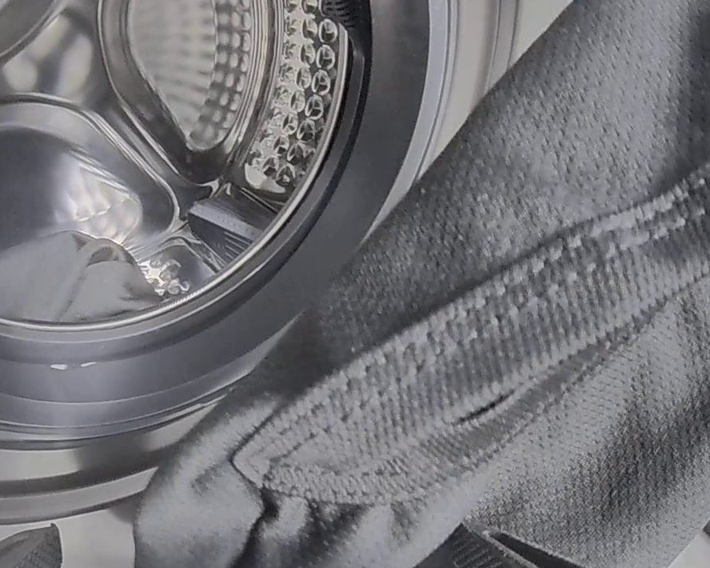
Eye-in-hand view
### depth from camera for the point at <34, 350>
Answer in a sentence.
The distance from the camera to the point at <34, 350> is 19.4 centimeters.

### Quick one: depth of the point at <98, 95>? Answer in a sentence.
The point at <98, 95> has a depth from the camera of 33.2 centimeters.

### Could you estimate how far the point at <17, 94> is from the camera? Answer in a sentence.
The image puts the point at <17, 94> at a depth of 27.4 centimeters.

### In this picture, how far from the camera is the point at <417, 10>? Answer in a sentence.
The distance between the lens and the point at <417, 10> is 20.3 centimeters.

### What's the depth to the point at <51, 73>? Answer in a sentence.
Along the camera's viewing axis, the point at <51, 73> is 28.7 centimeters out.

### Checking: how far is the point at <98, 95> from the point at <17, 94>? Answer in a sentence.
distance from the point at <98, 95> to the point at <17, 94> is roughly 7.8 centimeters

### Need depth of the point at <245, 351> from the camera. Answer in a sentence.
The range from the camera to the point at <245, 351> is 25.5 centimeters.

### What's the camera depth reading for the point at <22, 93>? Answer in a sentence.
The point at <22, 93> appears at a camera distance of 27.7 centimeters.

